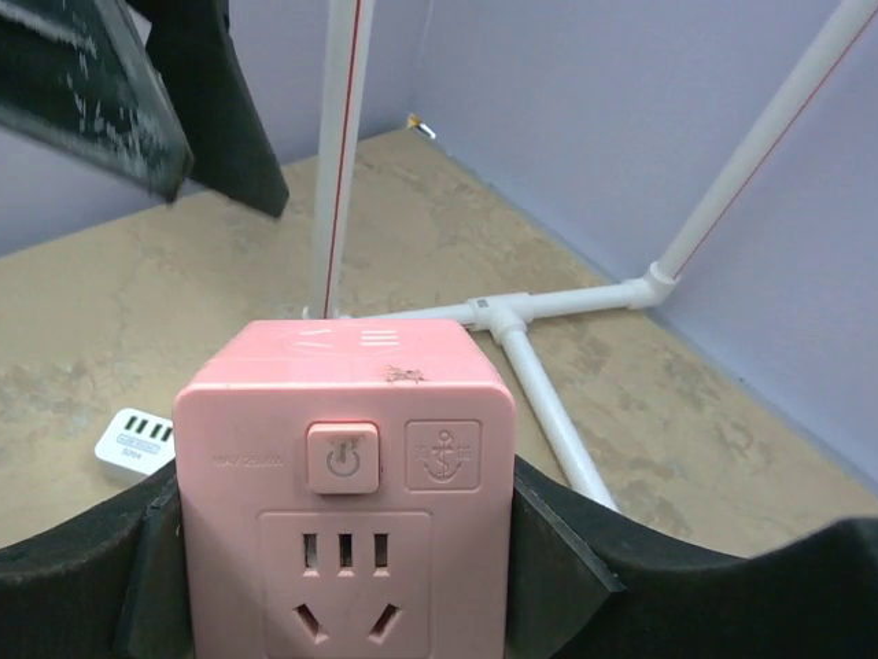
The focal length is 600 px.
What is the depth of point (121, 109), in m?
0.132
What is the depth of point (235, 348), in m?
0.118
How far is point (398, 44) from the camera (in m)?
0.795
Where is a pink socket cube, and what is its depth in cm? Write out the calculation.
Position in the image: (345, 418)
Endpoints: (180, 489), (512, 489)
Apparent size = 512 - 180 = 332 px
True size ≈ 5.3 cm
Distance = focal length · true size / apparent size = 600 · 5.3 / 332 = 9.6 cm
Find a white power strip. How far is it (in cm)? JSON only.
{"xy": [135, 452], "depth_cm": 45.6}
